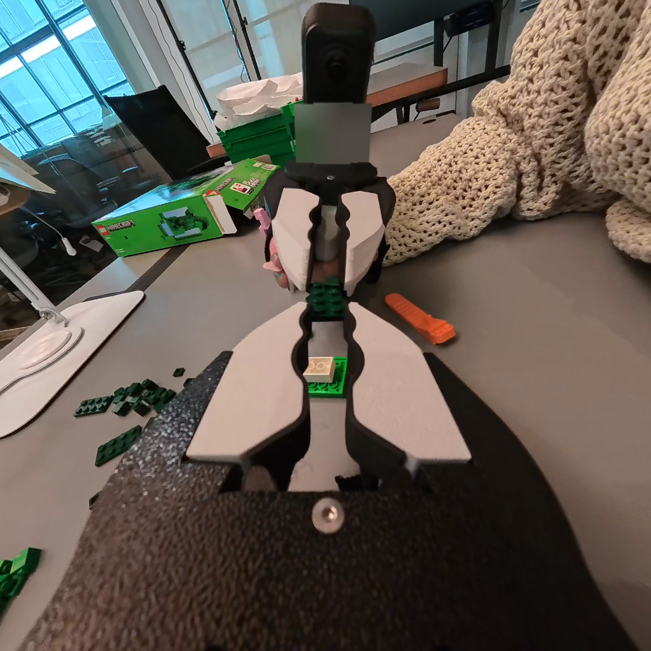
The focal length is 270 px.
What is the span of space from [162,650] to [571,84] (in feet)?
1.10

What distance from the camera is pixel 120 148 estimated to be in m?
3.35

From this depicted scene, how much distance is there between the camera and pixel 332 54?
169mm

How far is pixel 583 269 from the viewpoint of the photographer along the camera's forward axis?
21.7 cm

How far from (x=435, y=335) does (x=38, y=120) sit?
6.51 meters

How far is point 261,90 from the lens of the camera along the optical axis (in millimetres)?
573

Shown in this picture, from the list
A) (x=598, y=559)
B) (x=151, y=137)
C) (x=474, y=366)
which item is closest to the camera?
(x=598, y=559)

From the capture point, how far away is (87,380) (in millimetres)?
286

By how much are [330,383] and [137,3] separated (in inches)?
200.03

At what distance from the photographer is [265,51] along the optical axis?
10.872ft

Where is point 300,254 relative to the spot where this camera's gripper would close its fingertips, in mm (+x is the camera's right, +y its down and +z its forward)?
(-14, -29, 5)

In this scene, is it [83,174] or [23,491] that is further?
[83,174]

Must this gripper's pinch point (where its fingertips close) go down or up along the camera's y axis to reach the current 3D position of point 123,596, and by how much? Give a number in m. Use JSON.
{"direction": "down", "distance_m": 0.049}

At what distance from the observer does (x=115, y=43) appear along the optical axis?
3084 millimetres

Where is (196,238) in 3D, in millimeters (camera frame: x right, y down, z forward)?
(-240, -162, 509)

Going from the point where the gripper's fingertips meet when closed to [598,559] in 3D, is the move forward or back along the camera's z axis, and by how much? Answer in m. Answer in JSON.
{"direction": "back", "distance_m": 0.037}

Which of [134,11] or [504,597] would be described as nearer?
[504,597]

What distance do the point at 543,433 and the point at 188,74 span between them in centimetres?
500.0

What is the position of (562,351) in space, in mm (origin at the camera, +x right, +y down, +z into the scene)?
(150, 16, 173)

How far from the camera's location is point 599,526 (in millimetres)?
113

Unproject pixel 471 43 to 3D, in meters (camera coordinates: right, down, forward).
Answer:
(1.429, -2.769, 2.680)

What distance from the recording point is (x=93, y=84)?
366.8 cm

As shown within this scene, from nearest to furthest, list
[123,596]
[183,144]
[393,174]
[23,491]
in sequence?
[123,596] → [23,491] → [393,174] → [183,144]

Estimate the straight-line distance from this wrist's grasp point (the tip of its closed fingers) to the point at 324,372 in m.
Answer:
0.07

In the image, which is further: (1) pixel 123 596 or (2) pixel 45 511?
(2) pixel 45 511

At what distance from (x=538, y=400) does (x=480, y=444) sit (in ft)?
0.40

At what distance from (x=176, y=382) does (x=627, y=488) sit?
0.975 ft
